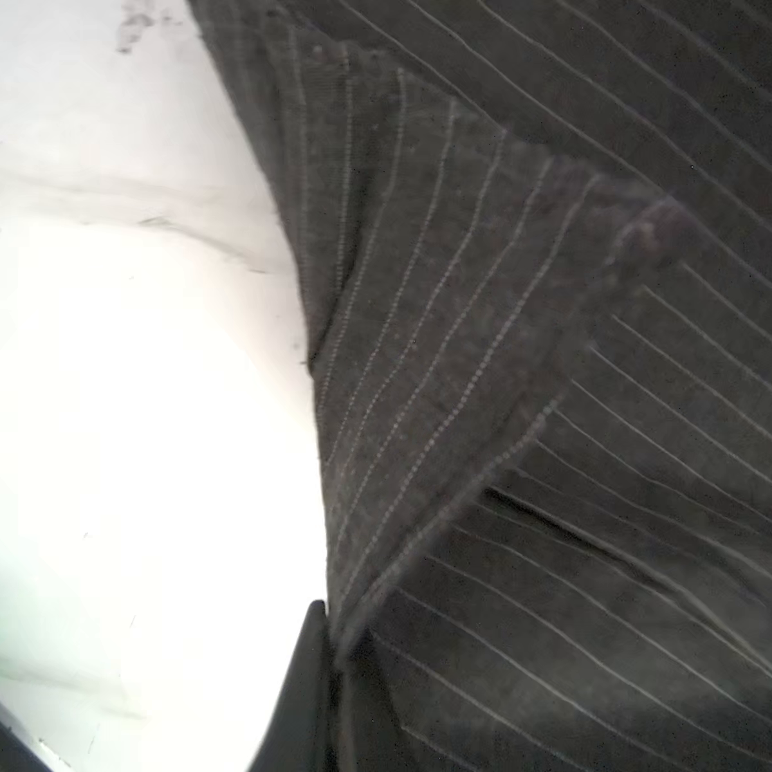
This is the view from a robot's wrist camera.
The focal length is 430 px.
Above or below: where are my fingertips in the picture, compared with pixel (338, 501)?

below

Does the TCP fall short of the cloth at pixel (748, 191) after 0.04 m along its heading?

yep

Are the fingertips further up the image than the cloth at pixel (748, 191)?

nope

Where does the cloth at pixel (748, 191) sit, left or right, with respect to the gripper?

right

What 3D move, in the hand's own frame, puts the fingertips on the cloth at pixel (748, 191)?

0.130 m to the right; 0.077 m up; 0.083 m forward

